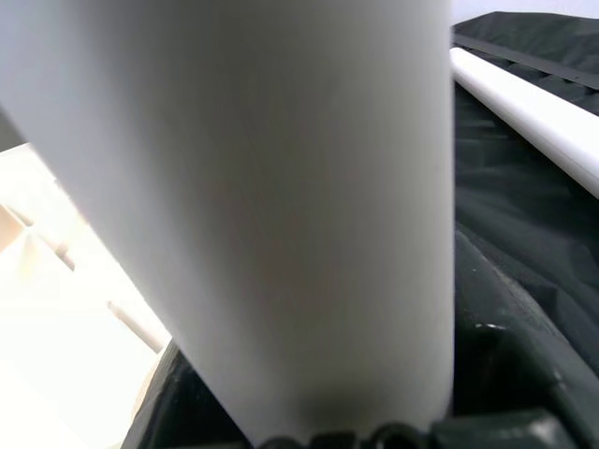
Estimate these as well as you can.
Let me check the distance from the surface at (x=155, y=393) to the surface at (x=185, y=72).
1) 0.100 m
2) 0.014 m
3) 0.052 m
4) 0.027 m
3)
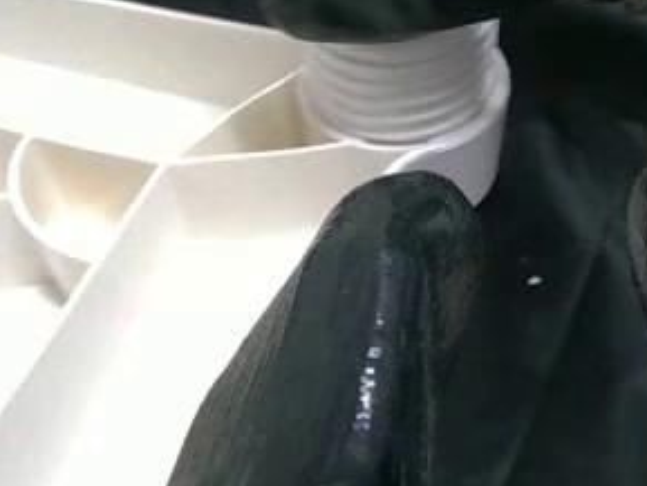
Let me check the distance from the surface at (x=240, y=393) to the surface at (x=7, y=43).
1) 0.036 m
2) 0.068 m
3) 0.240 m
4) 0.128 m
3)
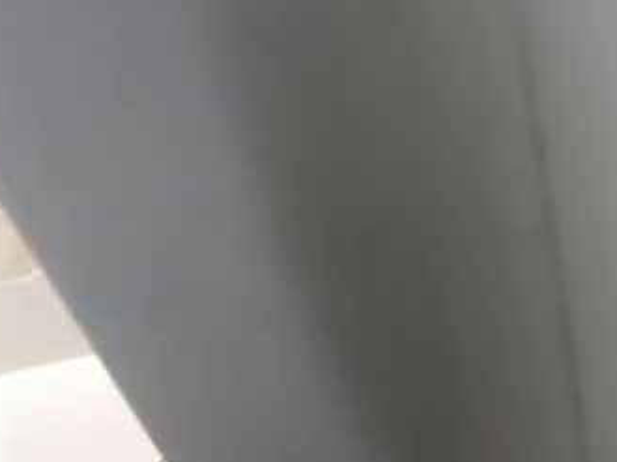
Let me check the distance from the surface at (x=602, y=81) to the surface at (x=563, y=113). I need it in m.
0.004 m
